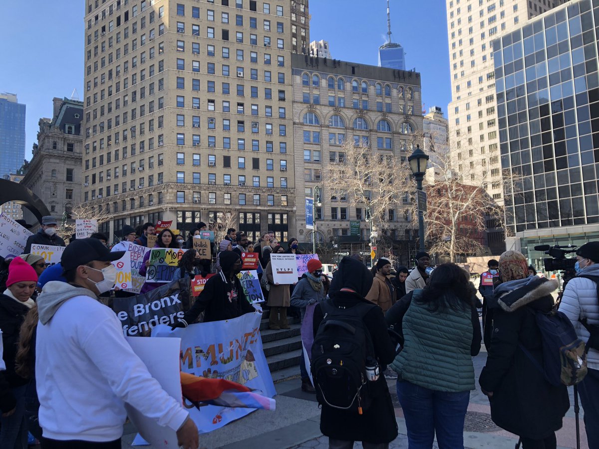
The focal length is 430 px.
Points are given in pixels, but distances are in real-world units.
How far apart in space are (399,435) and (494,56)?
58.8 meters

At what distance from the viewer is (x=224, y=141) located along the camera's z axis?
67.4 m

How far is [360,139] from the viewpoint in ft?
236

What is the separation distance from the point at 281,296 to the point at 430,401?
656 centimetres

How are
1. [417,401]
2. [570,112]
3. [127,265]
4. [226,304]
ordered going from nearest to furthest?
[417,401]
[226,304]
[127,265]
[570,112]

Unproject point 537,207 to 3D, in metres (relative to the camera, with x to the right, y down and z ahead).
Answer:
(26.99, -1.90, 49.19)

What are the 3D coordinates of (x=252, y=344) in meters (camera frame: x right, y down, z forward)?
(-0.72, 1.86, 6.72)

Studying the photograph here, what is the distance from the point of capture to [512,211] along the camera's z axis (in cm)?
5150

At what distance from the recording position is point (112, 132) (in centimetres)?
7331

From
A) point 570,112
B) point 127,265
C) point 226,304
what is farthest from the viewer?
point 570,112

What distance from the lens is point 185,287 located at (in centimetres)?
688

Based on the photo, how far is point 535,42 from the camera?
163 ft

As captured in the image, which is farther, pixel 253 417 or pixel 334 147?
pixel 334 147

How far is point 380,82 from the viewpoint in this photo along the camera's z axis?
76750 millimetres

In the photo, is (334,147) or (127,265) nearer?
(127,265)

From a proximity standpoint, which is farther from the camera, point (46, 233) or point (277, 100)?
point (277, 100)

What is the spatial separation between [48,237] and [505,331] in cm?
815

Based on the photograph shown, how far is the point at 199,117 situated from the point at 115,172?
18275 mm

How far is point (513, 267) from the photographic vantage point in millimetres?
3830

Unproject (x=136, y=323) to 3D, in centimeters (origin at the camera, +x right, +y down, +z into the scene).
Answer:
(-240, 145, 639)

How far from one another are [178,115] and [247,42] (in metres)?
17.2

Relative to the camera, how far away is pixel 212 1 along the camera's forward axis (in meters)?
69.1

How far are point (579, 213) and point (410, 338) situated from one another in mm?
49901
